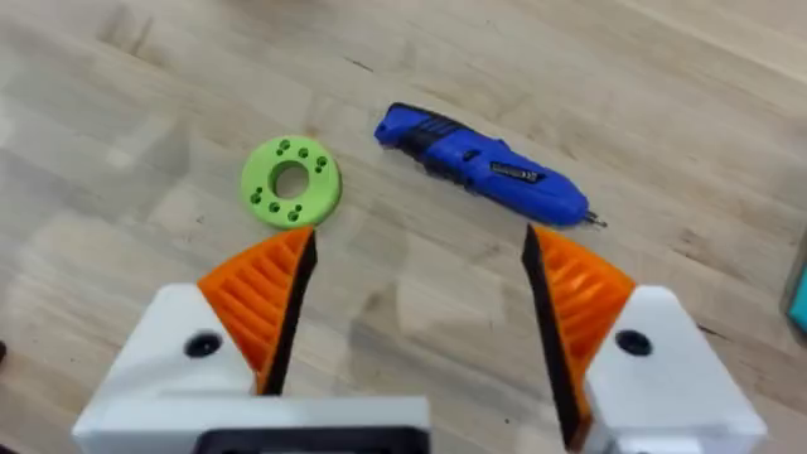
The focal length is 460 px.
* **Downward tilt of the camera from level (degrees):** 79
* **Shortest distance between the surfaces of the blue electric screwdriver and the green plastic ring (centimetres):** 4.2
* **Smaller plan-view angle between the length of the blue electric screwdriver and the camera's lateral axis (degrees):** 26
